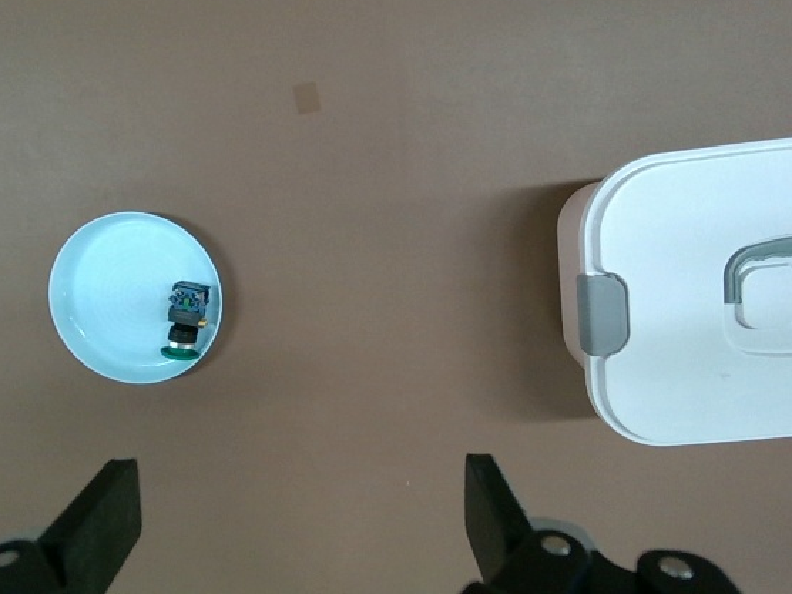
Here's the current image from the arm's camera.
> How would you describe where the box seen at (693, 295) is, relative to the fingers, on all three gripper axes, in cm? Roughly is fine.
Go 29 cm to the right, 1 cm up and 27 cm forward.
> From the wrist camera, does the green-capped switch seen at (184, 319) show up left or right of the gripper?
From what I can see, left.
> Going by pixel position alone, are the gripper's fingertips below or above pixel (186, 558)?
In the photo, the gripper's fingertips are above pixel (186, 558).
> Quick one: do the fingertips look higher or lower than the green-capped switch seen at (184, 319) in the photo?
In the photo, the fingertips appear lower than the green-capped switch seen at (184, 319).
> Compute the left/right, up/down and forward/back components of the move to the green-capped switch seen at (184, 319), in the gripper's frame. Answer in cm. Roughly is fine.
In the end effector's frame, the offset from the fingertips to the green-capped switch seen at (184, 319) is 15 cm to the left, 4 cm down and 40 cm forward.
